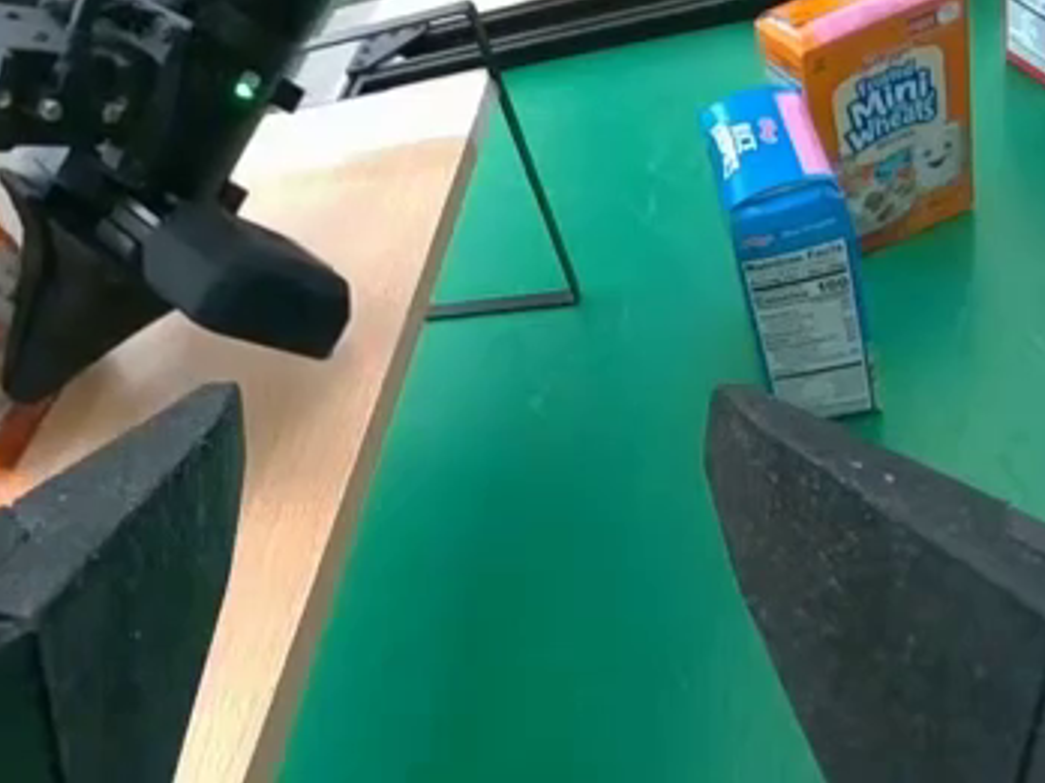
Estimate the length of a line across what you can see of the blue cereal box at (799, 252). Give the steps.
Real size ≈ 3.9 cm
Endpoints: (740, 267), (854, 239)
Apparent size = √((854 − 740)² + (267 − 239)²) = 117 px
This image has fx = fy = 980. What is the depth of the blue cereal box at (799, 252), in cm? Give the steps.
Distance = focal length × real size ÷ apparent size = 980 × 3.9 ÷ 117 = 32.7 cm
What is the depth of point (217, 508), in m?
0.094
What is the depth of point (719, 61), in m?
0.635
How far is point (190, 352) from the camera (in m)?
0.361
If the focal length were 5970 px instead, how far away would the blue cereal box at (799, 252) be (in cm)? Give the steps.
Distance = focal length × real size ÷ apparent size = 5970 × 3.9 ÷ 117 = 199.0 cm
